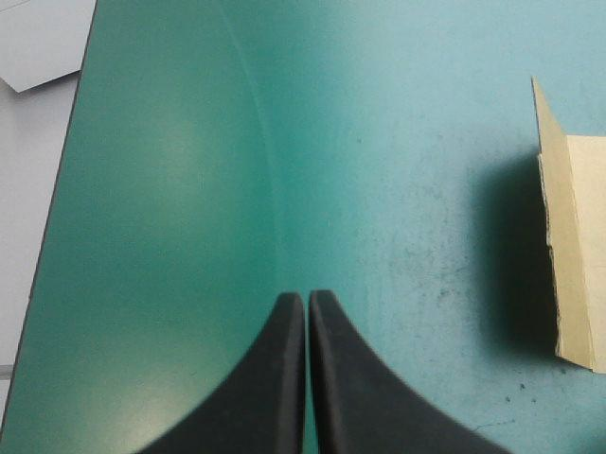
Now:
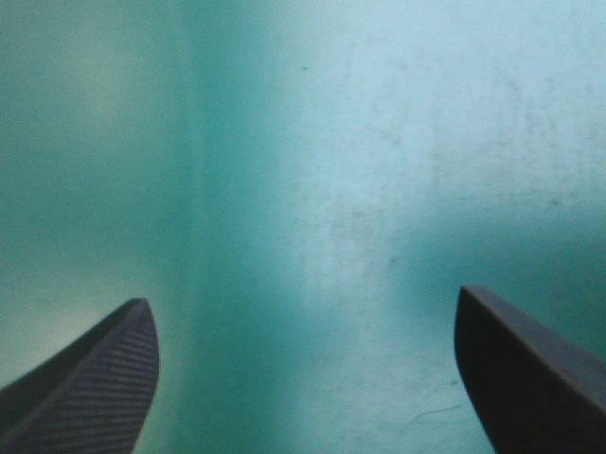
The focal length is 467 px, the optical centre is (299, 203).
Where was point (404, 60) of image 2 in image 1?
[440, 131]
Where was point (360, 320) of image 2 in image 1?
[417, 342]
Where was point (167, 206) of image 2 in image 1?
[255, 250]
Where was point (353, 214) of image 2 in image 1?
[406, 253]
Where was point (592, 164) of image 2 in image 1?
out of view
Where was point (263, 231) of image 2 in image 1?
[332, 268]
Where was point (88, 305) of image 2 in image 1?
[195, 329]
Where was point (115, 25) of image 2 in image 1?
[216, 117]
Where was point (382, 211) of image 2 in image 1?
[430, 251]
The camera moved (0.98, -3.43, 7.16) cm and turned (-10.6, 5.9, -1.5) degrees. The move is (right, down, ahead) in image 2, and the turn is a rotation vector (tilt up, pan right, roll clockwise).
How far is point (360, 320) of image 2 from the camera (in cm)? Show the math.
In image 1: (417, 342)
Lens distortion: small
With the camera's turn undone = (417, 342) rotated by (10.6, -5.9, 1.5) degrees = (361, 252)
Disparity in y = 252 − 320 = -68 px
Pixels from centre = 252 − 203 = 49 px
Depth = (focal length × move down − pixels from centre × move ahead) / disparity = (467 × (-3.43) − 49 × 7.16) / (-68) = (-1601.81 − 350.84) / (-68) = -1952.65 / (-68) = 28.7 cm
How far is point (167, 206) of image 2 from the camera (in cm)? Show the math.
In image 1: (255, 250)
Lens distortion: small
With the camera's turn undone = (255, 250) rotated by (10.6, -5.9, 1.5) degrees = (206, 162)
Disparity in y = 162 − 206 = -44 px
Pixels from centre = 162 − 203 = -41 px
Depth = (focal length × move down − pixels from centre × move ahead) / disparity = (467 × (-3.43) − (-41) × 7.16) / (-44) = (-1601.81 − (-293.56)) / (-44) = -1308.25 / (-44) = 29.7 cm
